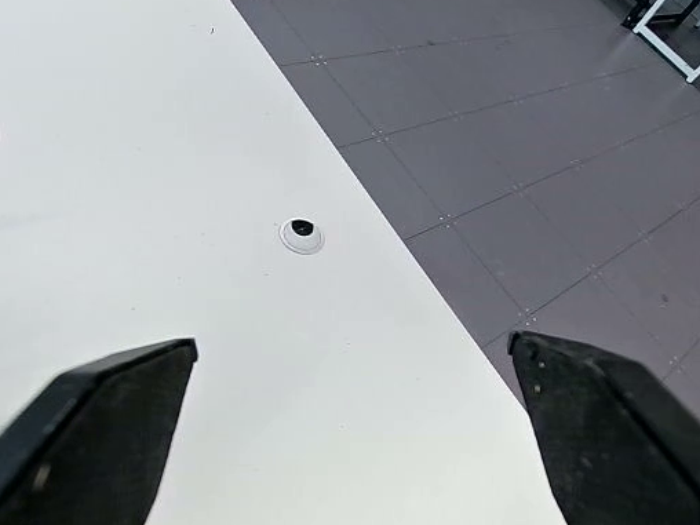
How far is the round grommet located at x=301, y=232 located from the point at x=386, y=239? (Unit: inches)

I'd say 4.5 in.

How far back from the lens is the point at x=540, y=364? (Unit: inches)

That's 3.4 in.

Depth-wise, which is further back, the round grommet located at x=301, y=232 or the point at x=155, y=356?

The round grommet located at x=301, y=232 sits farther back.

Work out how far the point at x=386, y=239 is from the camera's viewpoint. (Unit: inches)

About 22.2 in.

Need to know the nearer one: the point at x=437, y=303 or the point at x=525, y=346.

That's the point at x=525, y=346.

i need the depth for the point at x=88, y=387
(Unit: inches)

The point at x=88, y=387 sits about 2.6 in away.

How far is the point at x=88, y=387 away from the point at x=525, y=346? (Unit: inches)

Somewhere around 3.4 in.

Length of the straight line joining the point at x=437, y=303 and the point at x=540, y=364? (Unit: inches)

Somewhere around 17.6 in.

